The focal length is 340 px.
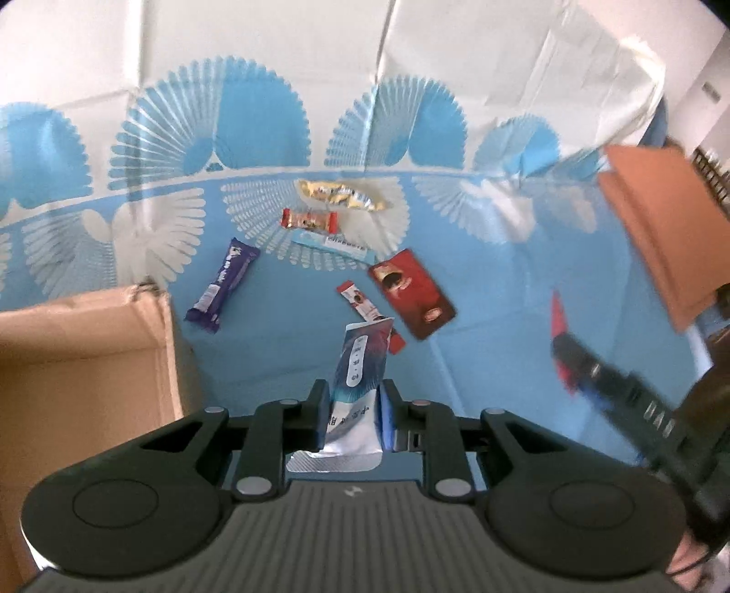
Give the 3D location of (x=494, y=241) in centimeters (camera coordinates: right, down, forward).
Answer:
(22.8, -10.4, 52.2)

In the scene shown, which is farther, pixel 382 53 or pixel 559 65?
pixel 559 65

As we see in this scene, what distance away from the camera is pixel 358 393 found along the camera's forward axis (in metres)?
0.139

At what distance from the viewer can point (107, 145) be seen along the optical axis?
298mm

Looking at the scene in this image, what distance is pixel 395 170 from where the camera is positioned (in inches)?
20.43

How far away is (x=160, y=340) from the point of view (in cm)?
27.8

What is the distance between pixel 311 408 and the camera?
0.103m

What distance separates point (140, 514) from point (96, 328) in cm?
25.5

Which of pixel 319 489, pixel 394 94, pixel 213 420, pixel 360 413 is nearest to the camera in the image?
pixel 319 489

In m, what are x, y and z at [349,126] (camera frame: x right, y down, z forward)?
(-0.009, -0.257, 0.440)

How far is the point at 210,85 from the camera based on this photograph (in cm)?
32.0

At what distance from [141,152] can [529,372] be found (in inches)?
23.28

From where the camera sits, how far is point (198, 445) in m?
0.070

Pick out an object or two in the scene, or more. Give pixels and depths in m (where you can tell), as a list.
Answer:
- thin red stick (369,314)
- dark red flat packet (410,292): 0.432 m
- cardboard box (82,346): 0.238 m
- yellow packet (340,194): 0.459 m
- small red candy bar (310,220): 0.436 m
- purple bar (224,284): 0.363 m

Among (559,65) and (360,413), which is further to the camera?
(559,65)

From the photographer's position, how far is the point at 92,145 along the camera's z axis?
28.7 centimetres

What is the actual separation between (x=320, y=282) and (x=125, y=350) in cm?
23.6

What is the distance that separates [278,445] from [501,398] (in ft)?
1.279
